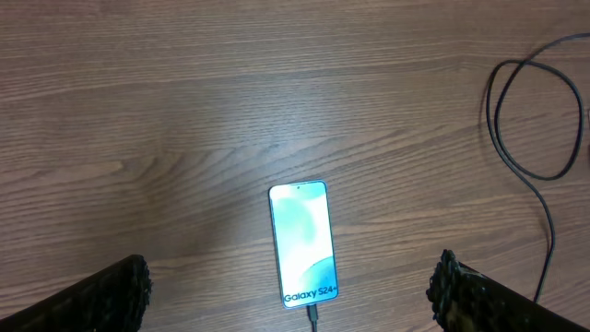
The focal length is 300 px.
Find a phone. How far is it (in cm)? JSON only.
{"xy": [304, 247], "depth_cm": 38.9}
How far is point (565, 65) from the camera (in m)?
0.50
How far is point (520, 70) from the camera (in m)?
0.48
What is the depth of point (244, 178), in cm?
38.3
